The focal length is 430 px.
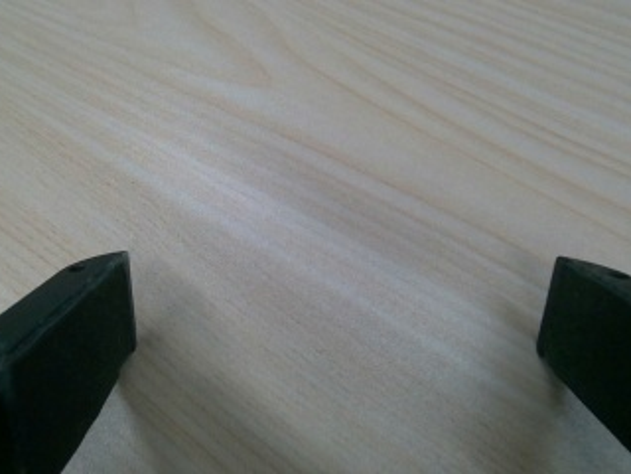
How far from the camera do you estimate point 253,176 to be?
0.12m

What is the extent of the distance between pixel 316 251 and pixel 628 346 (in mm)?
64

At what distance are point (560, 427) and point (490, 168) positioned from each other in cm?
6.7

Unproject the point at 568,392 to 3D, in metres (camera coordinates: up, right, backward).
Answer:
(-0.034, 0.055, -0.096)

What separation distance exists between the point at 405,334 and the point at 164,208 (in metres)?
0.07

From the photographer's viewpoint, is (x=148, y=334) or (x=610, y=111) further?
(x=610, y=111)

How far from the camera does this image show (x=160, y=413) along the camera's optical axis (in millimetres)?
89

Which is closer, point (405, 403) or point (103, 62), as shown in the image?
point (405, 403)

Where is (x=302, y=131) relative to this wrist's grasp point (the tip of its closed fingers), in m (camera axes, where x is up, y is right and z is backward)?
(0.038, -0.007, -0.014)

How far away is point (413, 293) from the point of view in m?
0.10

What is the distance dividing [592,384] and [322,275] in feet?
0.19

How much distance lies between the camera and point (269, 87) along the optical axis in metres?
0.13

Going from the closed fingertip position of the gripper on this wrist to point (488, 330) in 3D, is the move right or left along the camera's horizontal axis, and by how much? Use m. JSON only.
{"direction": "right", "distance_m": 0.037}

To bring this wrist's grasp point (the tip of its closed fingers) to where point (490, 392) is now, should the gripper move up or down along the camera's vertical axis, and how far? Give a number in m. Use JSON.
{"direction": "down", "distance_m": 0.027}

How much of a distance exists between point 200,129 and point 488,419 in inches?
4.13

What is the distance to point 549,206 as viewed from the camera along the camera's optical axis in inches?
4.64

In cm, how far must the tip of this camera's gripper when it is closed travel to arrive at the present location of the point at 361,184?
2.4

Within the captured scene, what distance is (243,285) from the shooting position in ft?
0.34

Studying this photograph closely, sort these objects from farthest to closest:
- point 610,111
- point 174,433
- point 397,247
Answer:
point 610,111
point 397,247
point 174,433

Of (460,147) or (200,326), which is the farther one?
(460,147)

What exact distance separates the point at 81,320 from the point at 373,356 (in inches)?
2.40

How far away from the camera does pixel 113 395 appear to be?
0.296 ft

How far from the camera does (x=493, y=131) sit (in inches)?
5.09

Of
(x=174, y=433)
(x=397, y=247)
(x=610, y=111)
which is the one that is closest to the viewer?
(x=174, y=433)

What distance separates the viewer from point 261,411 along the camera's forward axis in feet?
0.30

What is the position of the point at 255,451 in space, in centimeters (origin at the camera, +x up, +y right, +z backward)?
(-4.4, -1.2, -8.7)

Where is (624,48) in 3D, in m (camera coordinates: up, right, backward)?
(0.063, 0.103, -0.148)
